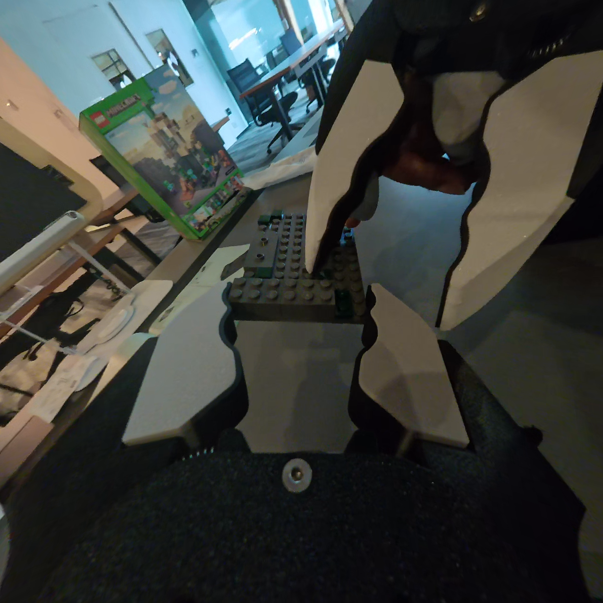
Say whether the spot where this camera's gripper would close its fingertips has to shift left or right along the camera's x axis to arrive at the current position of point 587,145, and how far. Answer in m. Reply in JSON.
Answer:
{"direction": "right", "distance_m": 0.086}

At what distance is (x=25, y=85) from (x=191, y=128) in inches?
193.82

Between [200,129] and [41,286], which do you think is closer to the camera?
[200,129]

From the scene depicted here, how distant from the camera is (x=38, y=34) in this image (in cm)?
324.1

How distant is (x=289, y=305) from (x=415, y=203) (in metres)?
0.281

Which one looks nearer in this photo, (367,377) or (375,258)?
(367,377)

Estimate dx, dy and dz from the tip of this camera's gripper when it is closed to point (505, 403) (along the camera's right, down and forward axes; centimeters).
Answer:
(12.5, 7.1, 1.0)

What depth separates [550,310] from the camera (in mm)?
175

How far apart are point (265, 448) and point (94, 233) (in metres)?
2.038

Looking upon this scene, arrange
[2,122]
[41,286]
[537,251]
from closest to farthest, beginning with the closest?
[537,251], [2,122], [41,286]

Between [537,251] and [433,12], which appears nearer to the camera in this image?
[433,12]

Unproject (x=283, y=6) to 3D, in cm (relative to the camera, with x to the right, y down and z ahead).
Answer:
(-28.2, -459.6, 394.5)

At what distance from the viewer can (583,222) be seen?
0.191m

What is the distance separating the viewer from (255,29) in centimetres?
475.0

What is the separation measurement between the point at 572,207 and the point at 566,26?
17.2 centimetres

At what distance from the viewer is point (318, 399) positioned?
0.685 feet

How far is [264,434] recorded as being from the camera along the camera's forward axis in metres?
0.209

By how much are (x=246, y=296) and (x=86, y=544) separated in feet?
0.279

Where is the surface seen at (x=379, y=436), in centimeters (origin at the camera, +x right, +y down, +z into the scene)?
(2.1, 3.6, 6.8)

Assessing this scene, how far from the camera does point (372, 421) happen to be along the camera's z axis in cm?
6.9

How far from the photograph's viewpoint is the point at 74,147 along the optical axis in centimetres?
369.2

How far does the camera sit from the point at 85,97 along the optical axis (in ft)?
12.028

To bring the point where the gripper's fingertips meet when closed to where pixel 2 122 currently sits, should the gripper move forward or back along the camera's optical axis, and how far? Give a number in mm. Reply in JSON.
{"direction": "forward", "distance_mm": 241}

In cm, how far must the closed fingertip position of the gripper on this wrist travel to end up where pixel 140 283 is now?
54.8

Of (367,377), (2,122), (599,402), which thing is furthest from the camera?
(2,122)

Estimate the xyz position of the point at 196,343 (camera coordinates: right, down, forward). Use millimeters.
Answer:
(-35, 14, 85)
